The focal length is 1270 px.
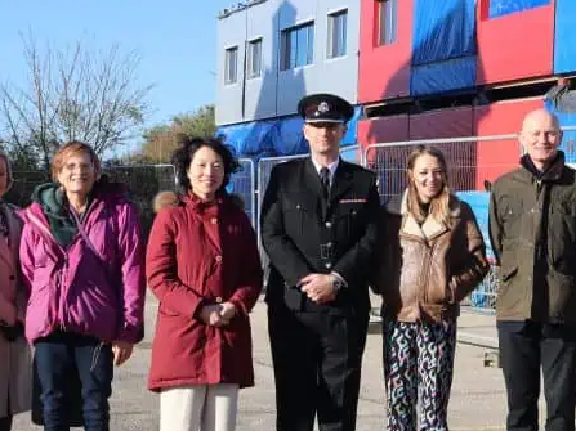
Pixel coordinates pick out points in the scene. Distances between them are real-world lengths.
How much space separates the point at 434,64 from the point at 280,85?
9.11 m

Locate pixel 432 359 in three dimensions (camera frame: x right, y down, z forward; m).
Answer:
(0.73, 0.73, 6.40)

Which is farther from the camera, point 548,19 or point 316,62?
point 316,62

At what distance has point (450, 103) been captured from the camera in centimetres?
2694

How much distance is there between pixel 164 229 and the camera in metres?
6.23

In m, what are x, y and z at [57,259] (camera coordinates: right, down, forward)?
(-1.10, 0.21, 6.20)

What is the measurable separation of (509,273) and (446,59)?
20.2 metres

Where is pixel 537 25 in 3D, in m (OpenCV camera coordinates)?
(4.51, -3.45, 22.64)

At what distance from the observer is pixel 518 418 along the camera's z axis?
250 inches

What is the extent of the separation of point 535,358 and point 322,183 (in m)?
1.40

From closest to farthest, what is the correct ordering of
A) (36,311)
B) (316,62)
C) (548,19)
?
1. (36,311)
2. (548,19)
3. (316,62)

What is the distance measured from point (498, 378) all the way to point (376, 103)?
19102mm

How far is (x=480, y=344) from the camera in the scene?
44.0 feet

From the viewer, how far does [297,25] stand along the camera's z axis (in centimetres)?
3456

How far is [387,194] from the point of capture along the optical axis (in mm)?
14693

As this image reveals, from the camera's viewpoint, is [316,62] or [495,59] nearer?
[495,59]

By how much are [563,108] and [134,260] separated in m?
16.2

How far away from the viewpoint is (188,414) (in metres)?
6.25

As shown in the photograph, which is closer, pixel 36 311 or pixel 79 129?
pixel 36 311

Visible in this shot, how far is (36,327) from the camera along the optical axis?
6.14 meters

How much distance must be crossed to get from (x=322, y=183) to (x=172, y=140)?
51.5 metres

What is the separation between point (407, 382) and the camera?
6.44 m

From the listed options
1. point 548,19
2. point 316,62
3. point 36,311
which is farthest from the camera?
point 316,62
